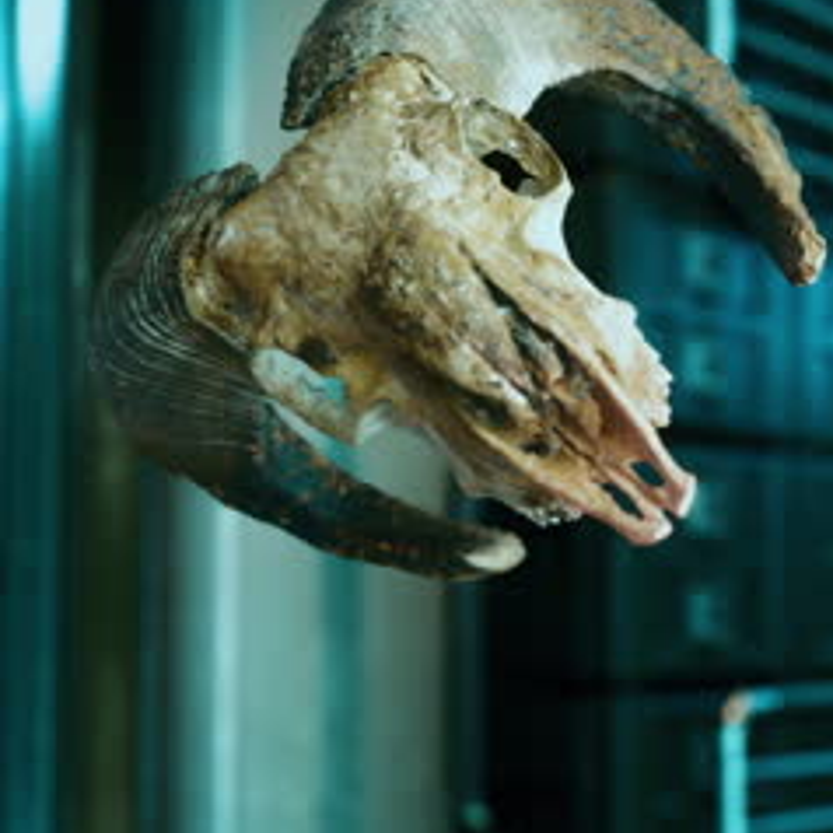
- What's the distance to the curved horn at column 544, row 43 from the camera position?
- 140 centimeters
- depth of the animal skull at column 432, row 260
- 122 centimeters
